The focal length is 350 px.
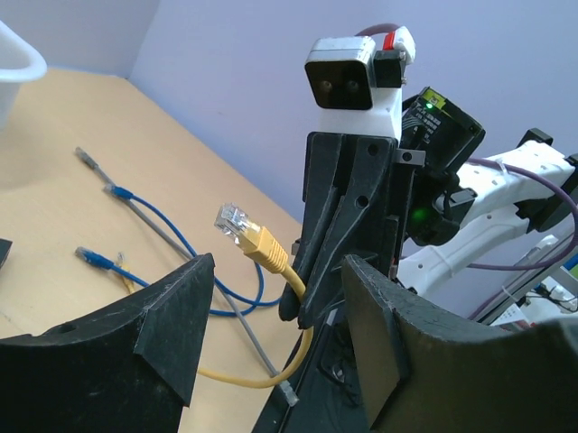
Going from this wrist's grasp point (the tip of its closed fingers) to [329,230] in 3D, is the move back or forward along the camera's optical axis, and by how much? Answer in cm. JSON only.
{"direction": "forward", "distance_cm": 5.7}

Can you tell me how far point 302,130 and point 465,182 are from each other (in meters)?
0.500

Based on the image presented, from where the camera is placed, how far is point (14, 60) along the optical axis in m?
0.400

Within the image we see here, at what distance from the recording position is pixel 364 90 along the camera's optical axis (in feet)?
0.716

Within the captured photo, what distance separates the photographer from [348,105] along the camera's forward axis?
0.231m

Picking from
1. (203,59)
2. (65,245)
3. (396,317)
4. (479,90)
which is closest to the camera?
(396,317)

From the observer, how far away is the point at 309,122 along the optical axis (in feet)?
2.627

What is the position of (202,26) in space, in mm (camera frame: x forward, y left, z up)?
(809, 205, 451)

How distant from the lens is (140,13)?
2.575 feet

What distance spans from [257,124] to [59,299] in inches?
23.43

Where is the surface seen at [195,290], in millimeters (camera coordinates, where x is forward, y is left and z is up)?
(121, 33, -23)

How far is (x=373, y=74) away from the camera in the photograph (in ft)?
0.710

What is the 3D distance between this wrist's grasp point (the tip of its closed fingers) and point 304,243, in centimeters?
5.6

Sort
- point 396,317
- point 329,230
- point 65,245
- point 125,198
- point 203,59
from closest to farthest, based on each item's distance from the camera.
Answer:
1. point 396,317
2. point 329,230
3. point 65,245
4. point 125,198
5. point 203,59

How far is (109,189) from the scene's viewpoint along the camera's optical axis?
0.516m

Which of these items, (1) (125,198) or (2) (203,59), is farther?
(2) (203,59)

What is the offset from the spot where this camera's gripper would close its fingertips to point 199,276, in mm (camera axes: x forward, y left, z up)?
(-23, 27, -3)

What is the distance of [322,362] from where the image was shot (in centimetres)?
51.0

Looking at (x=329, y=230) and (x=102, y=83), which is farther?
(x=102, y=83)

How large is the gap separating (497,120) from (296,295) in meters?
0.689

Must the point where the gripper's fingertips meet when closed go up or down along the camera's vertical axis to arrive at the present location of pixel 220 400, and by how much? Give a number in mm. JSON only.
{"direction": "down", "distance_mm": 177}

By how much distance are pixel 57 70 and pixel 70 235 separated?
466 millimetres

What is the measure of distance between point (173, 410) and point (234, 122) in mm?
816

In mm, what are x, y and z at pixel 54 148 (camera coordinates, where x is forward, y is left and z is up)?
(517, 350, 108)

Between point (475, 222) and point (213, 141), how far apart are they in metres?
0.631

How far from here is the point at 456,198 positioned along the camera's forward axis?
335 mm

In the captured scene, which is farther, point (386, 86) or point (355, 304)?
point (386, 86)
